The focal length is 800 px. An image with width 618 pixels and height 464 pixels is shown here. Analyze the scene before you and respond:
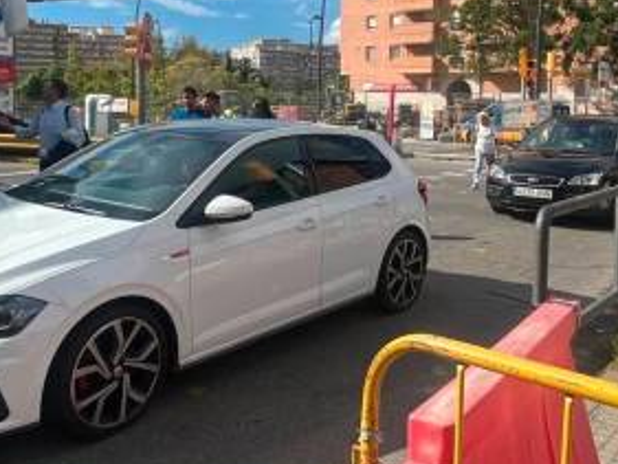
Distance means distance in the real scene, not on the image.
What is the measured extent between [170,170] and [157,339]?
1067mm

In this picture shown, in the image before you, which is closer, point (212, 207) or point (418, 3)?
point (212, 207)

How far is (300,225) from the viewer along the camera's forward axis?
493 centimetres

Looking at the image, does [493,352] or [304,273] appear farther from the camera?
[304,273]

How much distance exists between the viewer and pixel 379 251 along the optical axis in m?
5.73

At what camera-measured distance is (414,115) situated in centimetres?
4672

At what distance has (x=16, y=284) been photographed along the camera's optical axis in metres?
3.56

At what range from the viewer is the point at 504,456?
7.77ft

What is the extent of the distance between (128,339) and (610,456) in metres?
2.31

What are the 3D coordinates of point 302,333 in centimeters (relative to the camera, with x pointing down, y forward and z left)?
(69, 562, 4)

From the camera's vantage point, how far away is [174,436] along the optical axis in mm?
4030

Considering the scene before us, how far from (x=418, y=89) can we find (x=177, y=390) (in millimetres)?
58848

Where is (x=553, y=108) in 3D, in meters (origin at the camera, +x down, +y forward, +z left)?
(-4.86, 31.02, -9.57)

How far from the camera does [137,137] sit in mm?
5364

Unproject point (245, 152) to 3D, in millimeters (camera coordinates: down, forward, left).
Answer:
(-487, 4819, 385)

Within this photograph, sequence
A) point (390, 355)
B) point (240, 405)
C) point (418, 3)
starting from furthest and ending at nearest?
point (418, 3) → point (240, 405) → point (390, 355)

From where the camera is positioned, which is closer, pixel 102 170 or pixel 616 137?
pixel 102 170

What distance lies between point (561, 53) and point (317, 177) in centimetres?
4123

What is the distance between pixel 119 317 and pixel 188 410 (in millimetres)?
725

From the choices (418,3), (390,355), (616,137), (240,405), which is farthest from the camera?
(418,3)

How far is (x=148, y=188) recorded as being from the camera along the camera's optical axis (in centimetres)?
453

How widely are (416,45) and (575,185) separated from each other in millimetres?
52661

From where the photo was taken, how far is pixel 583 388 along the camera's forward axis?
189 cm
